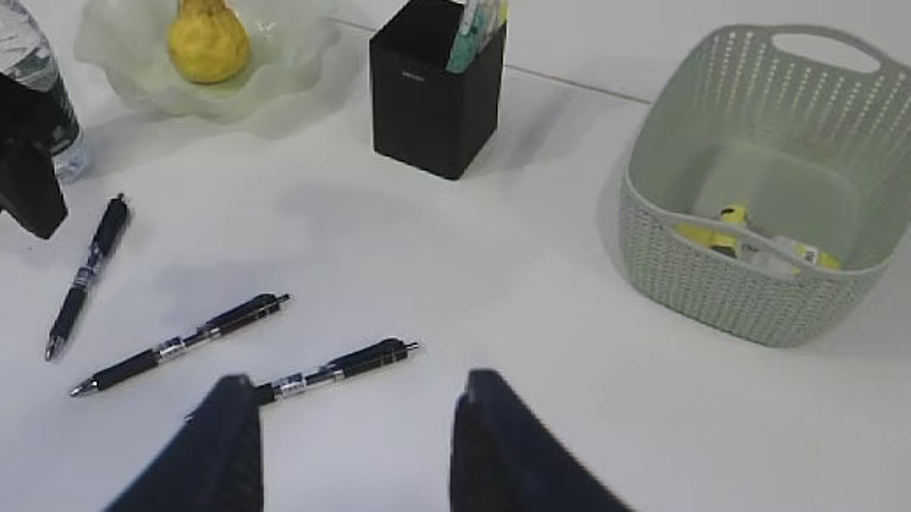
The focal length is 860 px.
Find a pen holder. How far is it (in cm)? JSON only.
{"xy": [437, 81], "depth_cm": 58.6}
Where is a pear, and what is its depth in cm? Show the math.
Location: (208, 23)
Edge pixels: (168, 46), (229, 8)
Size in the image = √((229 − 168)² + (46 − 8)²) = 72 px
Actual size ≈ 6.0 cm
Depth = focal length × actual size / size in the image = 860 × 6.0 / 72 = 71.7 cm
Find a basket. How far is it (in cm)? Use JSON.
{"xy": [707, 270], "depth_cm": 49.6}
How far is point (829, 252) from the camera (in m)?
0.575
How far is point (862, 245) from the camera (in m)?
0.558
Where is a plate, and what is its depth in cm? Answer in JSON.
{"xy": [125, 13], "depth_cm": 76.4}
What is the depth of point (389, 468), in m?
0.489
